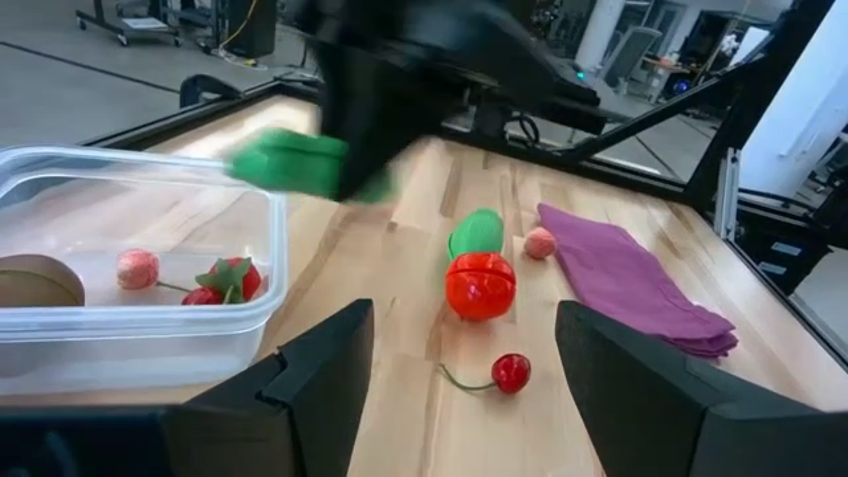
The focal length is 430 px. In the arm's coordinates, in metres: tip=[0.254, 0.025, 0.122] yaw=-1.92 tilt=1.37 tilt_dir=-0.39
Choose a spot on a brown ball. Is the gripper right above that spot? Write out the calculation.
Brown ball: at (35, 281)
Where the gripper would land: below the picture
Error right in the picture: about -0.186 m
Error up in the picture: about 0.082 m
Picture right, in the arm's axes = (cos(yaw), sin(yaw)) = (cos(-1.92), sin(-1.92)) = (-0.342, -0.940)
Picture up, in the arm's axes = (-sin(yaw), cos(yaw)) = (0.940, -0.342)
Move = error right * picture right + error up * picture up = -0.186 * (-0.342, -0.940) + 0.082 * (0.940, -0.342) = (0.141, 0.147) m
Target = tip + move = (0.254, 0.025) + (0.141, 0.147) = (0.395, 0.172) m
Distance to move = sqrt(0.141^2 + 0.147^2) = 0.204 m
Lined up (within 0.02 m)? 0.204 >= 0.02, so no
